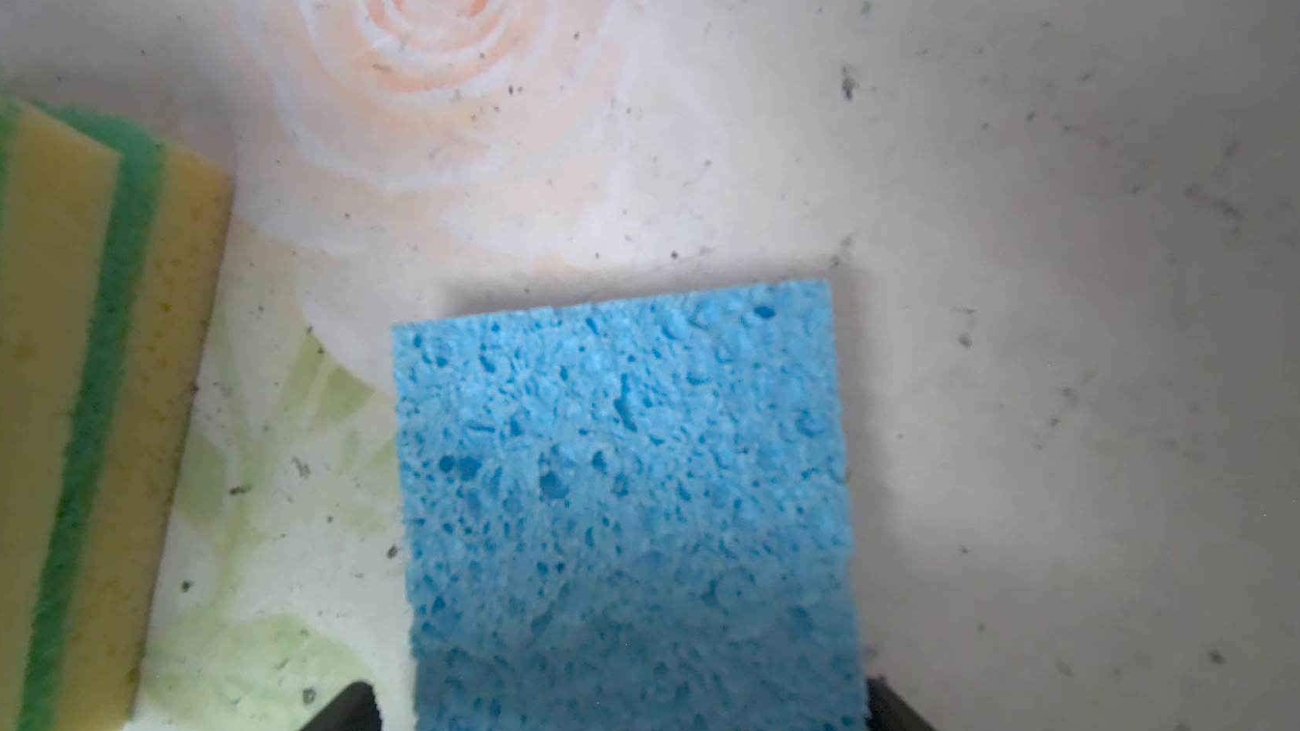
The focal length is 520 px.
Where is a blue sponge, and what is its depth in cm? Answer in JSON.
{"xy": [638, 698], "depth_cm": 8.2}
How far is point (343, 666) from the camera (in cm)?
10.9
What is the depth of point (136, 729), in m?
0.114
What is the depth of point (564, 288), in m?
0.106
